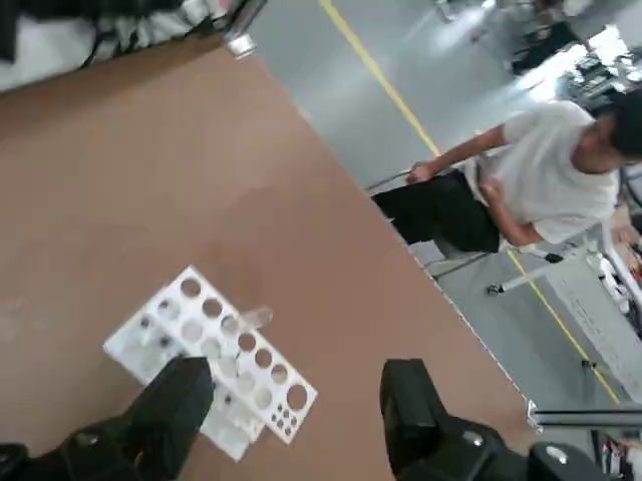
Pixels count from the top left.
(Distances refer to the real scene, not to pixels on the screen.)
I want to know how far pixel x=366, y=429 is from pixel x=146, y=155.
54.0 centimeters
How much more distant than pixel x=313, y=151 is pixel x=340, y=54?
167.1 centimeters
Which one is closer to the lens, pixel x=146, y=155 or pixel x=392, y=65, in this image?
pixel x=146, y=155
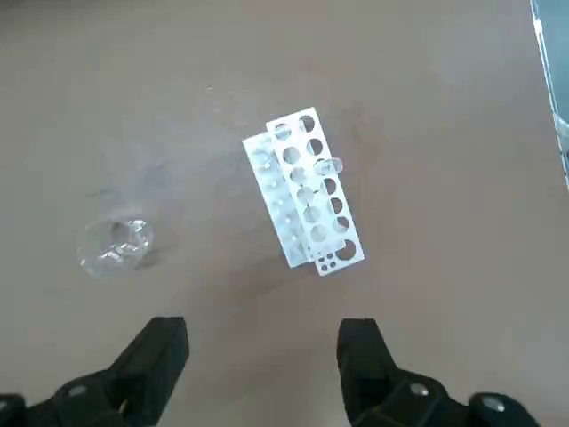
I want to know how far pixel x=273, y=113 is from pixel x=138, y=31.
22.9 centimeters
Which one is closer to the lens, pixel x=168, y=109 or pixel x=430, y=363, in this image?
pixel x=168, y=109
